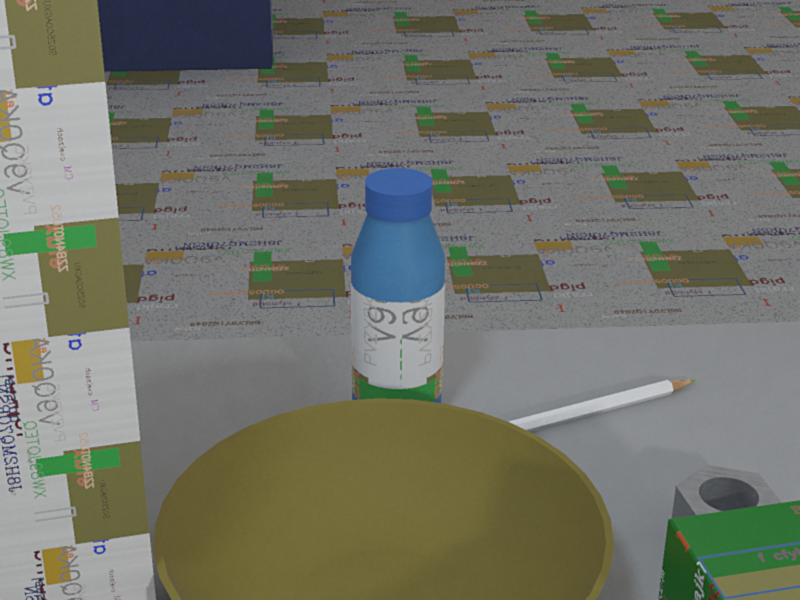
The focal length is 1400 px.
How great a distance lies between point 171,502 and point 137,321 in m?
1.781

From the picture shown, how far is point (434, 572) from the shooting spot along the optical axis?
569mm

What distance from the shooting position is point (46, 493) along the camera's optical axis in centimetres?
47.7

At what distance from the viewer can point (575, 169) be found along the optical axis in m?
2.845

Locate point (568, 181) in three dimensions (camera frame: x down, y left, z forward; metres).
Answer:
(-0.236, -0.336, 2.793)

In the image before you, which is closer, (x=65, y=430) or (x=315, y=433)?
(x=65, y=430)

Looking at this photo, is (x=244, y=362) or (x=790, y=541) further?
(x=244, y=362)

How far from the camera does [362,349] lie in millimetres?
645

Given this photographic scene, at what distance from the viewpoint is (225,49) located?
3322mm

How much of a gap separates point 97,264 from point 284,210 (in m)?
2.230

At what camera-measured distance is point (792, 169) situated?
2855 millimetres

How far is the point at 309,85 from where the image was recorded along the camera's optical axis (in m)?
3.259

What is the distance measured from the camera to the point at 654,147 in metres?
2.950

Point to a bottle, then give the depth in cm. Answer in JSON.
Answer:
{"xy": [397, 291], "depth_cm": 62.2}

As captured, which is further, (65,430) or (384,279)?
(384,279)

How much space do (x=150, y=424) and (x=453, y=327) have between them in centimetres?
162.4

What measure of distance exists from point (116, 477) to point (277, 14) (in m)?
3.360

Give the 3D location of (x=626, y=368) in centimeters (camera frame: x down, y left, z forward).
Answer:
(3.5, -11.6, 71.6)
